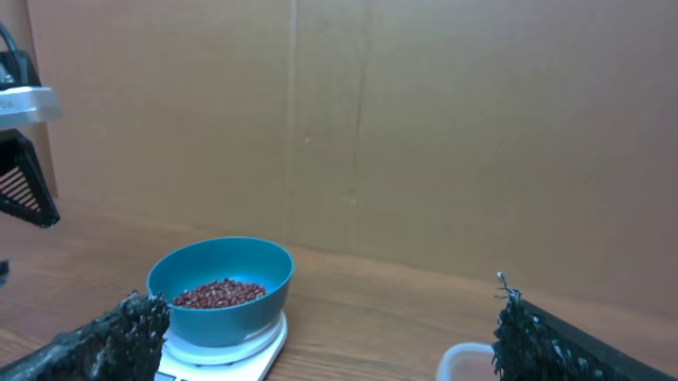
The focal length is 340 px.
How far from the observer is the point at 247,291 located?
1.497 feet

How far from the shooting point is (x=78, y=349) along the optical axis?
2.51 inches

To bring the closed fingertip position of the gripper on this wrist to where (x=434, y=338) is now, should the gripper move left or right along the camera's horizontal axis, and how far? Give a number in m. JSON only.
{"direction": "right", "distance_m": 0.133}

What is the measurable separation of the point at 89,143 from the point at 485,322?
935 millimetres

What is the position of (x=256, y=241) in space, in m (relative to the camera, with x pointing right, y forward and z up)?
(-0.112, 0.485, -0.075)

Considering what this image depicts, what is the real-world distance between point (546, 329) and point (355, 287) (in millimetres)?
513

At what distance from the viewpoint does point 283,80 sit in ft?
2.099

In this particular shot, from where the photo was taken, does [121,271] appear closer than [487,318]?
No

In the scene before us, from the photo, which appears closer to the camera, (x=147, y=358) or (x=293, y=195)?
(x=147, y=358)

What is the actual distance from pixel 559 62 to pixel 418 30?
8.40 inches

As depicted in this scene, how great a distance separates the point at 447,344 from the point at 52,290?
1.941 ft

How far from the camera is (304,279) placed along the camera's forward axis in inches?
23.07

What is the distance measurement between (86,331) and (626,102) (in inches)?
25.30

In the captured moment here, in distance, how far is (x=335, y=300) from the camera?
1.757ft

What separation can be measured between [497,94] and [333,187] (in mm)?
321

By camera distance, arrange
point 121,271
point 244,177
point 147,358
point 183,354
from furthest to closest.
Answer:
point 244,177 > point 121,271 > point 183,354 > point 147,358

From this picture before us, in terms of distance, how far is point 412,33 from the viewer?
0.553 meters

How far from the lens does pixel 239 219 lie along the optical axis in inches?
29.19

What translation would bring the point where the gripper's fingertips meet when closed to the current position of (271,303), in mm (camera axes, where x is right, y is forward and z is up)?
(-70, 281, -91)

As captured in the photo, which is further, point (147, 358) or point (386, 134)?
point (386, 134)

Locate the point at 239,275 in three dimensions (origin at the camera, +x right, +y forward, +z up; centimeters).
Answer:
(-13.7, 48.9, -12.4)

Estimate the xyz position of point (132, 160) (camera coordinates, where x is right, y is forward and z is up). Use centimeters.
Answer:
(-47.5, 79.9, 6.7)

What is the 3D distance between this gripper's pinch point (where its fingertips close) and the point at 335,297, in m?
0.468

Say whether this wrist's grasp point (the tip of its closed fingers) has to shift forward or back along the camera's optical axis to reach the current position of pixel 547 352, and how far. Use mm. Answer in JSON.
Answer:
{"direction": "back", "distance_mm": 20}

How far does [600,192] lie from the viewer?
1.709ft

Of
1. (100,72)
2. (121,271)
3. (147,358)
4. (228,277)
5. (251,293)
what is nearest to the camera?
(147,358)

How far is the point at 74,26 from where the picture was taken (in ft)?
2.494
